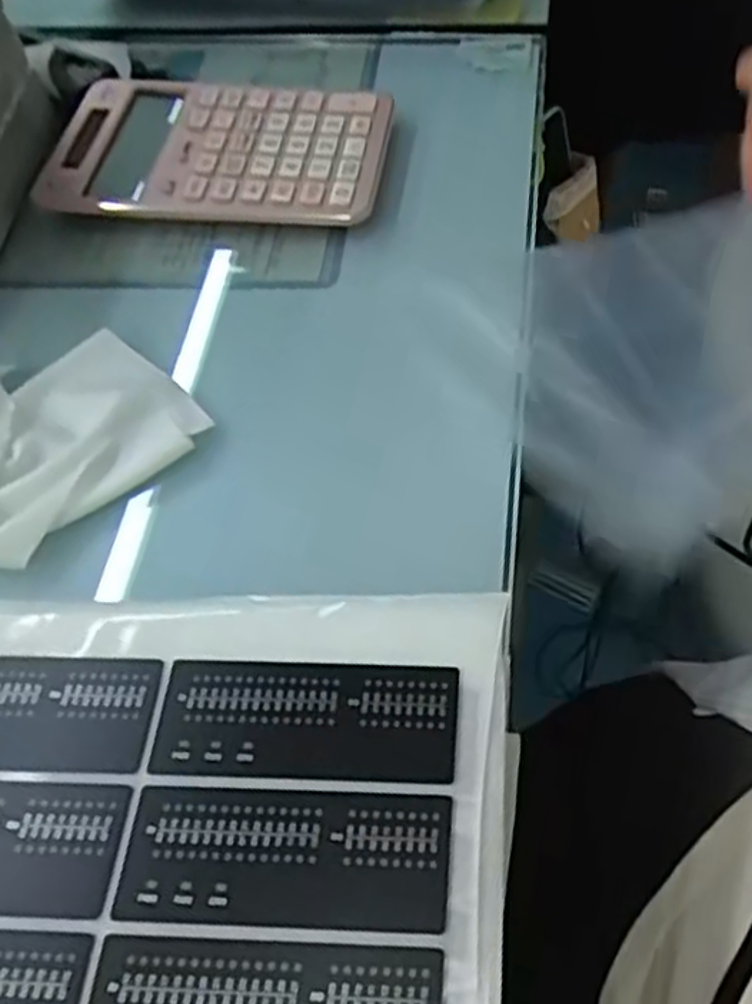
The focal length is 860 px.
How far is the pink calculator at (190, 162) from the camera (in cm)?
47.7
